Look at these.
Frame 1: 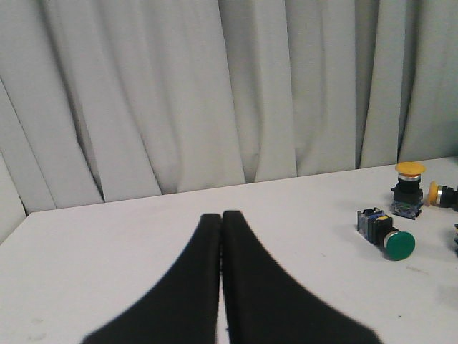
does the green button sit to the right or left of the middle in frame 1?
right
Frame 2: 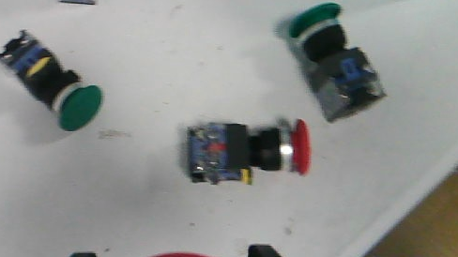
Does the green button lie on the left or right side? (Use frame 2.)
left
